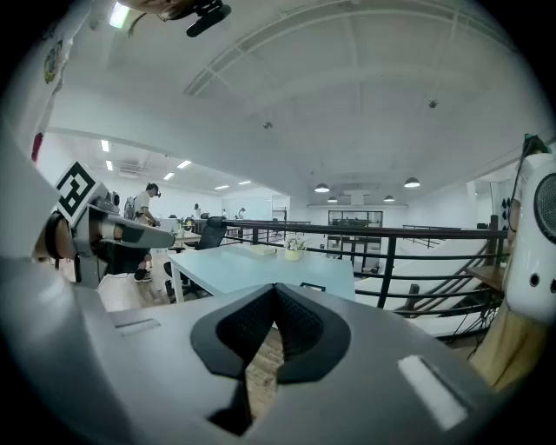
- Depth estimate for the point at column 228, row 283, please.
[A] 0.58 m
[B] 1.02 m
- A
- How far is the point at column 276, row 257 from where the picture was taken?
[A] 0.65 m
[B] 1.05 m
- B
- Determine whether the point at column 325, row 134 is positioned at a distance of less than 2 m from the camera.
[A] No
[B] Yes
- A
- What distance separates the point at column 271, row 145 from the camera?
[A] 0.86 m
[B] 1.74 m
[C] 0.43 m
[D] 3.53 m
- D
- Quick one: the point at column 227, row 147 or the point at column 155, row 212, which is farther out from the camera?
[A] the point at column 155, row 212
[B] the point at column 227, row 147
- A
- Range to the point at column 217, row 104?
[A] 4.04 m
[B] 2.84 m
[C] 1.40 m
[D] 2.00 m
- D
